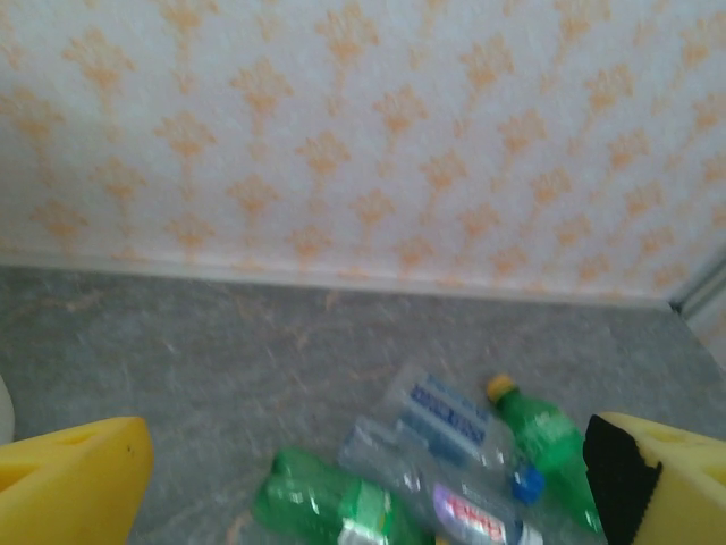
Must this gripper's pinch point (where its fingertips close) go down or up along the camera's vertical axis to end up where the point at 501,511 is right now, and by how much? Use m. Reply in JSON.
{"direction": "down", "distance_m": 0.157}

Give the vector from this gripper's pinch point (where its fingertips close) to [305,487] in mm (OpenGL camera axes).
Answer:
(-40, -126, -240)

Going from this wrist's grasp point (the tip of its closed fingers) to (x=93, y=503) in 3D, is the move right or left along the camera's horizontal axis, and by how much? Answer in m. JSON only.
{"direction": "left", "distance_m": 0.048}

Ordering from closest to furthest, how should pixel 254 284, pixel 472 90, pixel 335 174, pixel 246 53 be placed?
pixel 246 53 < pixel 472 90 < pixel 335 174 < pixel 254 284

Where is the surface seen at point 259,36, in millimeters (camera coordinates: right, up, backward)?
(-89, 213, -400)

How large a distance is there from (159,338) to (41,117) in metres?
0.242

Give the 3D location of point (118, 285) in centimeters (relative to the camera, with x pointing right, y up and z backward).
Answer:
(-26.8, -1.3, -49.8)

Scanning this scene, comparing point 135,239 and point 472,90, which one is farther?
point 135,239

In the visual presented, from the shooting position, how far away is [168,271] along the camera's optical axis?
0.535 metres

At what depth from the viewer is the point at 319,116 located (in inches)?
18.04

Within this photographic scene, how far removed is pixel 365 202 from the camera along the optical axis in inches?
21.20

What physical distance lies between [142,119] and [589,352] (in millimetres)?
599

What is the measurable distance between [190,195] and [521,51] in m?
0.380

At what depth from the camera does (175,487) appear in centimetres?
36.6

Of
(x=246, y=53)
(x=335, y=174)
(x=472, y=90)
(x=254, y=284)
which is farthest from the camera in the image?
(x=254, y=284)

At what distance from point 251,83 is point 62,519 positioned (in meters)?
0.423

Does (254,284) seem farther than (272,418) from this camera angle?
Yes

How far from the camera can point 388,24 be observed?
1.329 ft

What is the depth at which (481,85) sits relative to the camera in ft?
1.491

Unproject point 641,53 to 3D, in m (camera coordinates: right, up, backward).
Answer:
(0.290, 0.224, -0.450)

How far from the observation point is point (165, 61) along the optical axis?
1.329 ft

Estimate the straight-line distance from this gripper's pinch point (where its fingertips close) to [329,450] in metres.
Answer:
0.351

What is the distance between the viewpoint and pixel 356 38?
0.410 metres

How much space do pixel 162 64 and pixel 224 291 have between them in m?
0.245

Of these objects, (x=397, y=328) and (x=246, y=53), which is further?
(x=397, y=328)

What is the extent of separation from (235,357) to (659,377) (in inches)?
21.27

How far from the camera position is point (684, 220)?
62.1 cm
